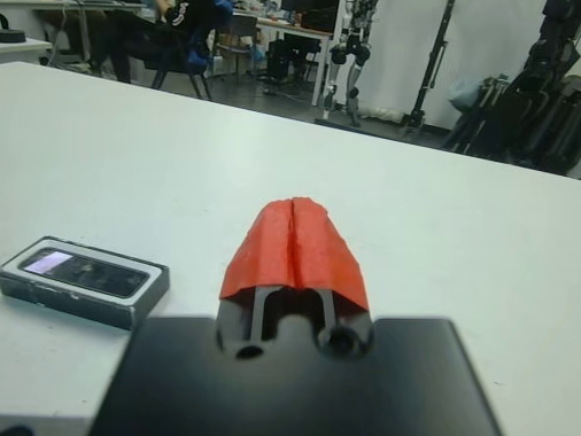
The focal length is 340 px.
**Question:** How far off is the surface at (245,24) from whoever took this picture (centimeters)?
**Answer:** 338 centimeters.

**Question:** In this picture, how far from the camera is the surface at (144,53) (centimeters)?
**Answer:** 250 centimeters.

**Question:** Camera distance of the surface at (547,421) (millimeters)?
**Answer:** 212 millimeters.

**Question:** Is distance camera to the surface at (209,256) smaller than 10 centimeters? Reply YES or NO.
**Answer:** NO.

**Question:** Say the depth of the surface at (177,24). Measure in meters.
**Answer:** 2.40 meters.

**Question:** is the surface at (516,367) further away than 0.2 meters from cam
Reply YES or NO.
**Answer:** YES.

